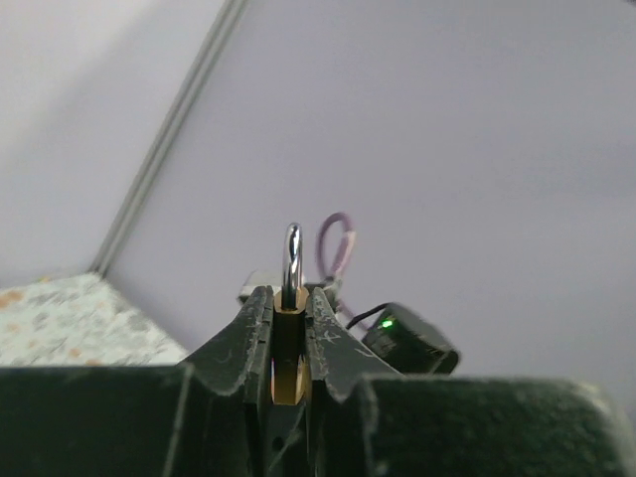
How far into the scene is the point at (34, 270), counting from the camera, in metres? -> about 0.804 meters
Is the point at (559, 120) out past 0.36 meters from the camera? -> yes
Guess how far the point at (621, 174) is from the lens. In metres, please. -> about 0.701 meters
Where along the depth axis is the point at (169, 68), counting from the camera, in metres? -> about 0.810 meters
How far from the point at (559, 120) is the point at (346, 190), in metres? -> about 0.371 meters
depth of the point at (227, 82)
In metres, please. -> about 0.872 meters
